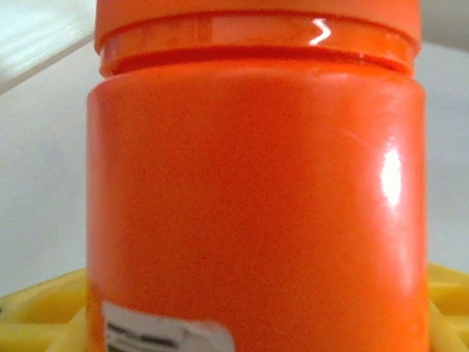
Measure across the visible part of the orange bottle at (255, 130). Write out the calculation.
Real span ≈ 5.4 cm
Edge pixels: (88, 130), (423, 130)
Span in the image = 423 − 88 = 335 px
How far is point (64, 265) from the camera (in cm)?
30.2
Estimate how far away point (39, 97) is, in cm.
47.0
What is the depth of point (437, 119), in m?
0.463
